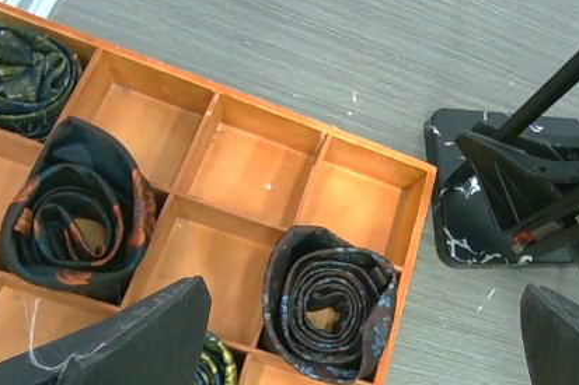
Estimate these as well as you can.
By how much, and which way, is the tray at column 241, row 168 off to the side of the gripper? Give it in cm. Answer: 10 cm left
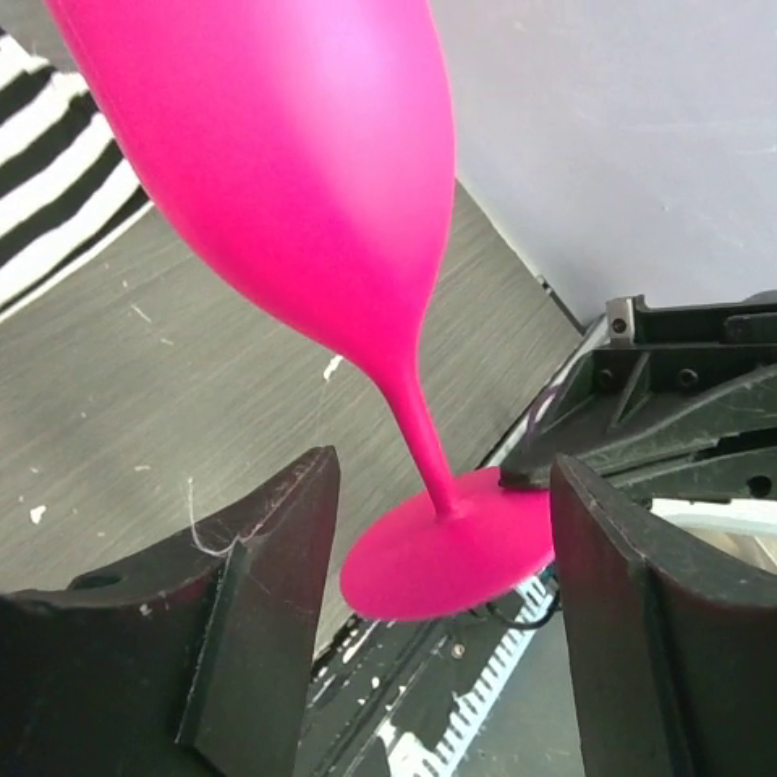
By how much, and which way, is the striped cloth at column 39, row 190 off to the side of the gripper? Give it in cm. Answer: 29 cm left
